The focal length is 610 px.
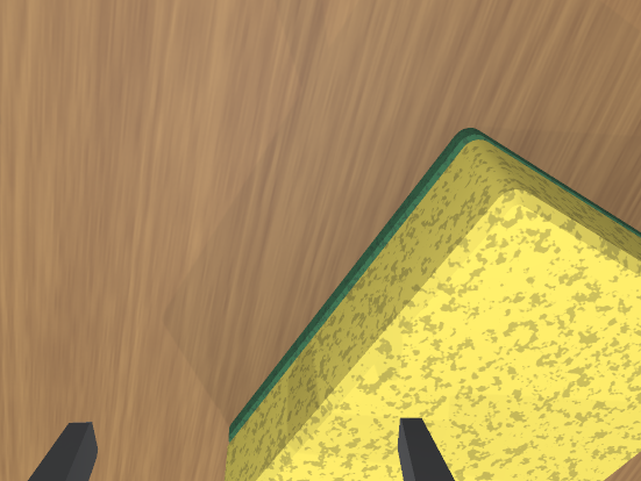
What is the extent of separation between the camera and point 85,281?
149 millimetres

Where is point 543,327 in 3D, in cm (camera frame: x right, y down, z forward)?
(4.4, 1.7, 12.1)

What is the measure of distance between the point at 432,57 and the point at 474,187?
0.098ft

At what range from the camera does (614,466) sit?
144mm

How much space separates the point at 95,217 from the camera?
140mm

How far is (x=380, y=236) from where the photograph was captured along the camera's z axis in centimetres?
14.4

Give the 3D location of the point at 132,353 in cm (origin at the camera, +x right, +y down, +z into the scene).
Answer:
(-5.0, 3.0, 16.2)

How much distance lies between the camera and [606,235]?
11.9 centimetres

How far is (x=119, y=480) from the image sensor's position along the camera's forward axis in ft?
0.62

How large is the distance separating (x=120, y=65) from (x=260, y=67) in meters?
0.03

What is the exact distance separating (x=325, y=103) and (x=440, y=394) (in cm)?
6.6

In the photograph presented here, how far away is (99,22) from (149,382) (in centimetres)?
9.6

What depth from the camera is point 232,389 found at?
0.17m

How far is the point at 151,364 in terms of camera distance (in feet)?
0.54
